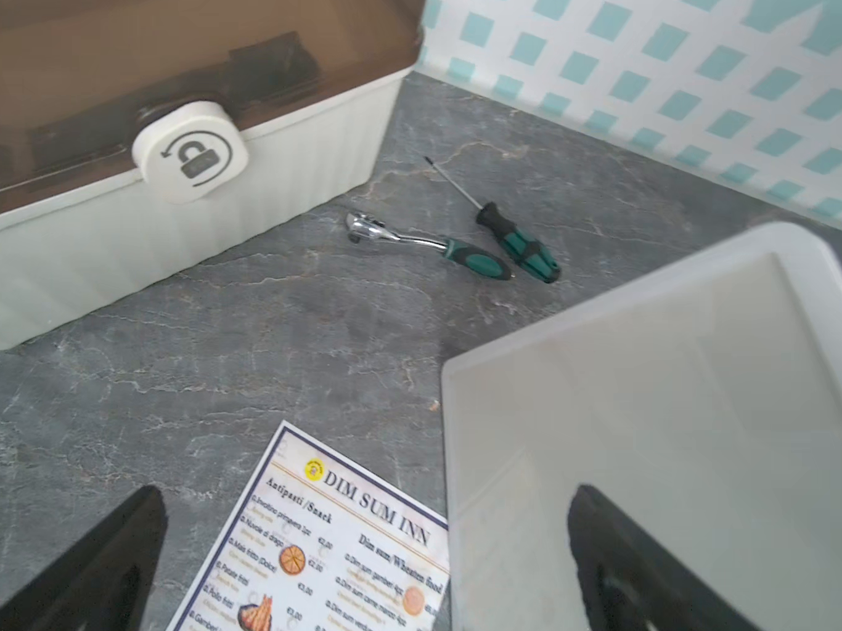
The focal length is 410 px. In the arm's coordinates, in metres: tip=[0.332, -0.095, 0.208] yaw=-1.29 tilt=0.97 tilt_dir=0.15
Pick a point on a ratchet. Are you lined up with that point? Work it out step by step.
Ratchet: at (426, 245)
Spot straight below the gripper: (302, 510)
Offset right in the image ≈ 0.091 m
Offset up in the image ≈ 0.187 m
Image right, in the arm's axes = (cos(yaw), sin(yaw)) = (cos(-1.29), sin(-1.29)) = (0.277, -0.961)
Image up, in the arm's axes = (-sin(yaw), cos(yaw)) = (0.961, 0.277)
Move = offset right * image right + offset up * image up = 0.091 * (0.277, -0.961) + 0.187 * (0.961, 0.277) = (0.205, -0.036) m
Goal = tip + move = (0.332, -0.095) + (0.205, -0.036) = (0.537, -0.131) m
Length of the move = sqrt(0.205^2 + (-0.036)^2) = 0.208 m
Lined up (within 0.02 m)? 0.208 >= 0.02, so no
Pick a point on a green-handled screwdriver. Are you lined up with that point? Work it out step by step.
Green-handled screwdriver: at (515, 239)
Spot straight below the gripper: (302, 510)
Offset right in the image ≈ 0.172 m
Offset up in the image ≈ 0.199 m
Image right, in the arm's axes = (cos(yaw), sin(yaw)) = (cos(-1.29), sin(-1.29)) = (0.277, -0.961)
Image up, in the arm's axes = (-sin(yaw), cos(yaw)) = (0.961, 0.277)
Move = offset right * image right + offset up * image up = 0.172 * (0.277, -0.961) + 0.199 * (0.961, 0.277) = (0.239, -0.110) m
Goal = tip + move = (0.332, -0.095) + (0.239, -0.110) = (0.571, -0.205) m
Length of the move = sqrt(0.239^2 + (-0.110)^2) = 0.263 m
Lined up (within 0.02 m)? 0.263 >= 0.02, so no
